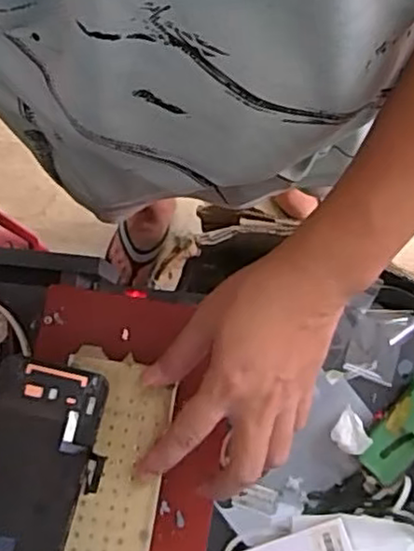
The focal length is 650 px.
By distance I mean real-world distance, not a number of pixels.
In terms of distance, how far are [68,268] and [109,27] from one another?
0.400 m

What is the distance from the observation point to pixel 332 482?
0.595 metres

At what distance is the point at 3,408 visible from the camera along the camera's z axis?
1.424 feet

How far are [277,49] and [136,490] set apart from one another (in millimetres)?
319

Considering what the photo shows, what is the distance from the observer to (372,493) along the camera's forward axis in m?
0.591

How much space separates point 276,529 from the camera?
582 millimetres

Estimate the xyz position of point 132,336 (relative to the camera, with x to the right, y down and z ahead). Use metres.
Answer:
(-0.059, 0.046, 0.534)

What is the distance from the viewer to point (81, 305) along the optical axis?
0.541 metres

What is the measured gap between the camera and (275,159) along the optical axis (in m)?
0.411

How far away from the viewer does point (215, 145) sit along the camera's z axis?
0.384 m

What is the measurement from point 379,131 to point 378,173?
3.0cm

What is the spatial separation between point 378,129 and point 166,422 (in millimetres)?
251

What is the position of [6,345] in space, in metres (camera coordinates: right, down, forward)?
(-0.181, 0.060, 0.613)

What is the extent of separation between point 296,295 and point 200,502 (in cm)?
20.5

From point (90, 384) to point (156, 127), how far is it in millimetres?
185

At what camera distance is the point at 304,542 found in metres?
0.548

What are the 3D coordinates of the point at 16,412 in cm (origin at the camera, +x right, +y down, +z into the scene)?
(-12.1, 8.5, 43.5)

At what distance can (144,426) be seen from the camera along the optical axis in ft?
1.560
